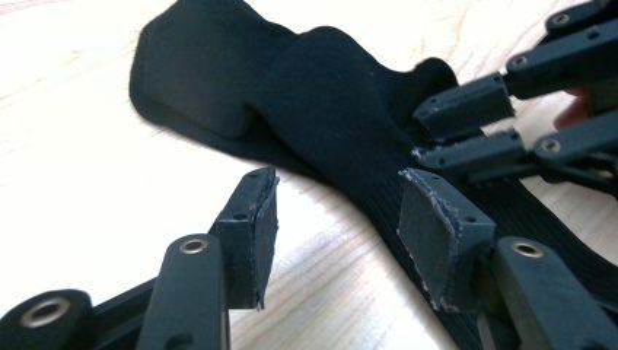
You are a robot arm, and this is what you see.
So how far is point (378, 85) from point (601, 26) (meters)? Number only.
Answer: 0.088
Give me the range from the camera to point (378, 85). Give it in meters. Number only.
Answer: 0.164
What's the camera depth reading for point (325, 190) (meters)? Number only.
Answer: 0.143
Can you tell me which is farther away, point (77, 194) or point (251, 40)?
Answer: point (251, 40)
